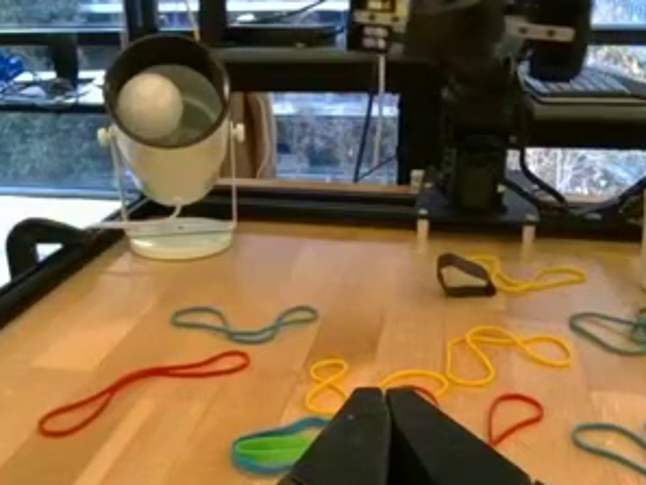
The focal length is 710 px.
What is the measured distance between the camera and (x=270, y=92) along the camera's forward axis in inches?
44.91

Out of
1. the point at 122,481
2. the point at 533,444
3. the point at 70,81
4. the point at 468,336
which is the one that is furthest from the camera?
the point at 70,81

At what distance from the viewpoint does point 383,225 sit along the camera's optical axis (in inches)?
30.18

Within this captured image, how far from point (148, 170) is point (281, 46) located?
56.3 cm

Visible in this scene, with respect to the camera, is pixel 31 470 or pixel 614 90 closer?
pixel 31 470

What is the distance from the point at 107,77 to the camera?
0.62 metres

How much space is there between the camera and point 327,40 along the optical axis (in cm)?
120.1

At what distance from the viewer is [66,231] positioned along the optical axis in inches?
26.02

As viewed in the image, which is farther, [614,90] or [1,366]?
[614,90]

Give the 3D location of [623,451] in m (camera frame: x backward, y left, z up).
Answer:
(-0.391, -0.168, -0.117)

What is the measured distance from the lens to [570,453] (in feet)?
1.27

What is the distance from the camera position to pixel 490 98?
685 mm

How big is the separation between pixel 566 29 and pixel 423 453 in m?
0.51

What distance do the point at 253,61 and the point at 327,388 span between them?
76.4cm

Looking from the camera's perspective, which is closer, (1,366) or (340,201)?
(1,366)

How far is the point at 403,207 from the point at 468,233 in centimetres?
8.3

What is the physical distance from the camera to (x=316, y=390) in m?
0.45

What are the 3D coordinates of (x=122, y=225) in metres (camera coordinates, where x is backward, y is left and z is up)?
(-0.703, 0.201, 0.017)

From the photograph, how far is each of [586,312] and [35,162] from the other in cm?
339.4

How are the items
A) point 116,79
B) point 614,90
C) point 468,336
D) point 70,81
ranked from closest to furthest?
point 468,336
point 116,79
point 614,90
point 70,81

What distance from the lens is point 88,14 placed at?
3254 mm

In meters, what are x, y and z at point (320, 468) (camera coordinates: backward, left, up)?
(-0.075, 0.000, -0.025)

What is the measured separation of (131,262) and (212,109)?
0.17 m
